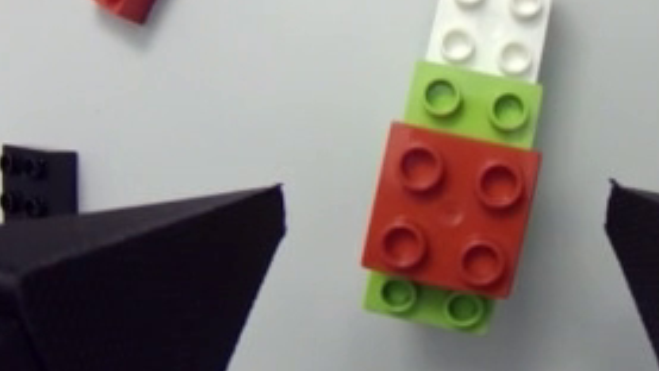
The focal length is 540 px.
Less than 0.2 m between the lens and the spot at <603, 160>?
yes
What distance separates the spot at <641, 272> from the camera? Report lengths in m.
About 0.096 m.
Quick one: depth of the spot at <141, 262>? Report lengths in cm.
The spot at <141, 262> sits about 7.2 cm away.
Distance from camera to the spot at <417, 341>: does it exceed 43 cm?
no
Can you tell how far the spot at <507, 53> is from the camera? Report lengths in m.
Depth: 0.136 m.
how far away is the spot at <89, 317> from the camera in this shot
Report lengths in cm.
Somewhere near 6.1 cm.
